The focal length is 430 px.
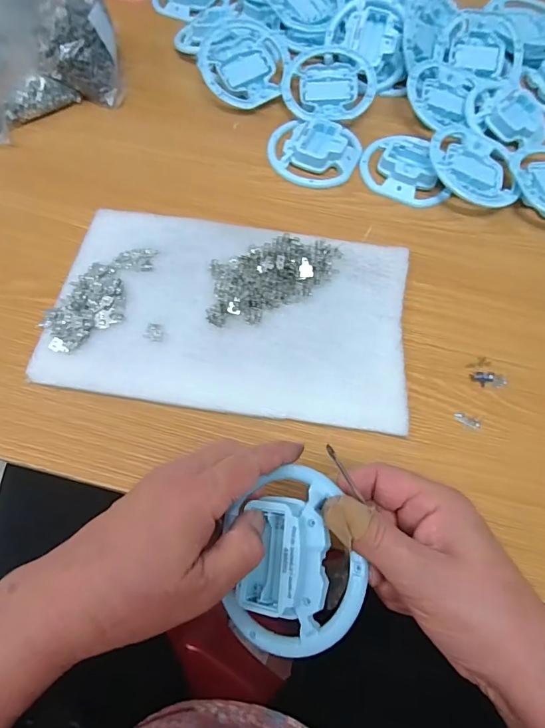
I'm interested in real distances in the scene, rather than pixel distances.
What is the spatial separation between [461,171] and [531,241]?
102mm

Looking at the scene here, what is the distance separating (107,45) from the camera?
49.5 cm

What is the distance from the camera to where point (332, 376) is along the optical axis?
361mm

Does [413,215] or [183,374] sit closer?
[183,374]

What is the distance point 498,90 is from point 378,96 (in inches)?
5.41

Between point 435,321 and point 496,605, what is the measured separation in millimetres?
253

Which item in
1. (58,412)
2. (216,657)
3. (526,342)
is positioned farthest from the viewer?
(216,657)

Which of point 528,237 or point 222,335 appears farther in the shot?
point 528,237

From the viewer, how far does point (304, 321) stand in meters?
0.383

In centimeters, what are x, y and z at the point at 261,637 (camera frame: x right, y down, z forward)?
(-0.6, 16.0, 25.6)

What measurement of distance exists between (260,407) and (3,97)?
460 millimetres

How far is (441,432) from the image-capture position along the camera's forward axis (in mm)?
357

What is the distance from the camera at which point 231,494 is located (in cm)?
24.1

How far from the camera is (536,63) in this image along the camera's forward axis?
56.6cm

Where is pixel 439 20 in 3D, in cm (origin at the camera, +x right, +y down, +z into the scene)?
(20.0, -41.0, 51.9)

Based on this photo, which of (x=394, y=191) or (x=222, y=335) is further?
(x=394, y=191)

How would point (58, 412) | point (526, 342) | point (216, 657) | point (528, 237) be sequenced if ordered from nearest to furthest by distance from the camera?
point (58, 412) < point (526, 342) < point (528, 237) < point (216, 657)

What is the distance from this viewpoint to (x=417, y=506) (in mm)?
237

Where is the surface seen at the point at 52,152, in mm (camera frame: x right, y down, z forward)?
(-243, -233, 479)

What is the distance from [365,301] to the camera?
1.290 feet

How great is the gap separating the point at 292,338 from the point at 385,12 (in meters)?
0.424

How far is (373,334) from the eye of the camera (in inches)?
14.93

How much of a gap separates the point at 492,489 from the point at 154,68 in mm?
600
